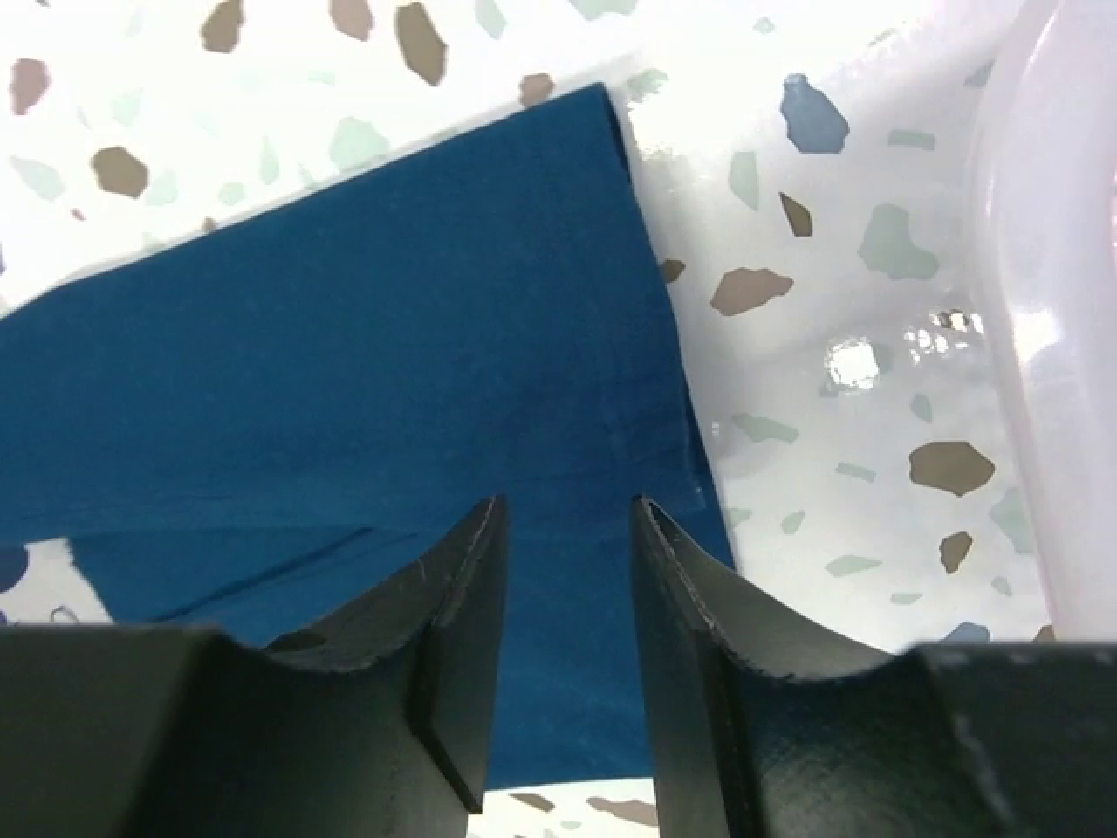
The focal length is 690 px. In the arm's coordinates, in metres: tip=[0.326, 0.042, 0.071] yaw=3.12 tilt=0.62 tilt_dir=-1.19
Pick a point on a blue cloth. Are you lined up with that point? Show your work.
Blue cloth: at (253, 414)
Spot straight below the gripper: (622, 429)
Error right in the image ~ -0.128 m
Error up in the image ~ -0.005 m, after correcting for the viewing angle (in raw pixels, the point is above the landing spot)
Image right, in the arm's axes = (cos(yaw), sin(yaw)) = (cos(3.12), sin(3.12)) = (-1.000, 0.022)
Image up, in the arm's axes = (-sin(yaw), cos(yaw)) = (-0.022, -1.000)
Move = error right * image right + error up * image up = -0.128 * (-1.000, 0.022) + (-0.005) * (-0.022, -1.000) = (0.128, 0.002) m
Goal = tip + move = (0.326, 0.042) + (0.128, 0.002) = (0.454, 0.044) m
Length of the move = sqrt(0.128**2 + 0.002**2) = 0.128 m
Lined up (within 0.02 m)? 0.128 >= 0.02, so no
